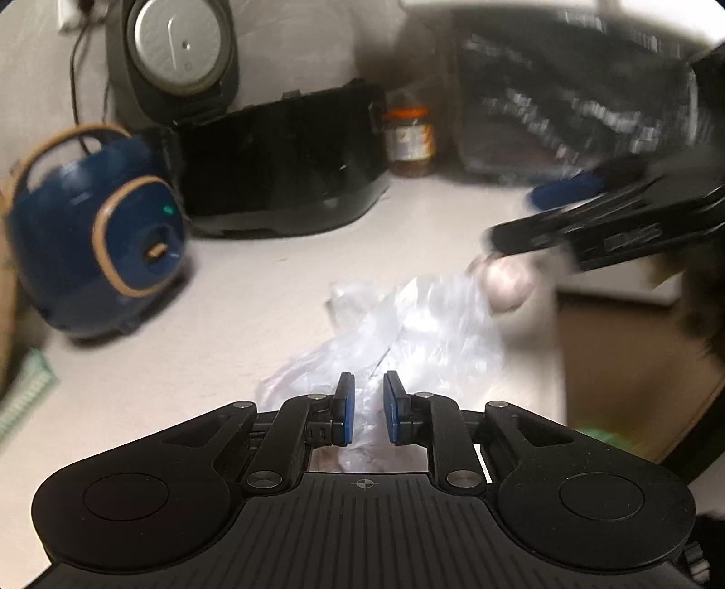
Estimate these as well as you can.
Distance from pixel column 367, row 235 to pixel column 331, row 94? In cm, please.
16.7 centimetres

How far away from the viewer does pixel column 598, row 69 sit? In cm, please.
27.1 centimetres

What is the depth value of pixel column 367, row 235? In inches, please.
15.1 inches

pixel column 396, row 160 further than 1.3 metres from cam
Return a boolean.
false

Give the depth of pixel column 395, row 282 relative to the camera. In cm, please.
29.9 centimetres

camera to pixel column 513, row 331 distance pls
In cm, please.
22.5 centimetres

